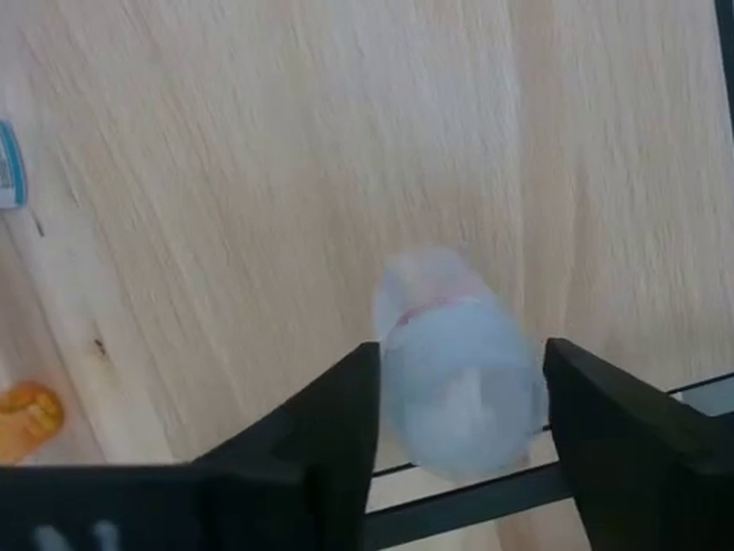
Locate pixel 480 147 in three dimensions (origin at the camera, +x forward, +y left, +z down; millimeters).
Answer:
(145, -34, -38)

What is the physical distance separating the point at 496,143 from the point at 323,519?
114mm

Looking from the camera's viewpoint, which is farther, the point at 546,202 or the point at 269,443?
the point at 546,202

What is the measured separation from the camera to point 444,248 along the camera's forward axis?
149mm

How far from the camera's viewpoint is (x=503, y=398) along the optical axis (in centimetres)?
9.4

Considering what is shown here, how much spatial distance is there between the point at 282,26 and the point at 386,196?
55mm

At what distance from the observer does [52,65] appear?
28.8cm

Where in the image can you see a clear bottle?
(454, 375)

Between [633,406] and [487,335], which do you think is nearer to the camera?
[633,406]

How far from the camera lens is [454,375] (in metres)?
0.10

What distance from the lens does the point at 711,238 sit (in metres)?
0.15

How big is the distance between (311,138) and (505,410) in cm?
9.4

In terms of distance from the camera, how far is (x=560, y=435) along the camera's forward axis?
0.294ft

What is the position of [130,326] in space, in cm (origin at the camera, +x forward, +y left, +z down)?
(31.0, 14.0, 3.1)

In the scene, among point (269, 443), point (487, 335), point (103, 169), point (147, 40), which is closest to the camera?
point (269, 443)

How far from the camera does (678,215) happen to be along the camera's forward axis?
0.478 feet

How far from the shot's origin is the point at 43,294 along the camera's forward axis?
309mm

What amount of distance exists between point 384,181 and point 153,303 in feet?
0.26
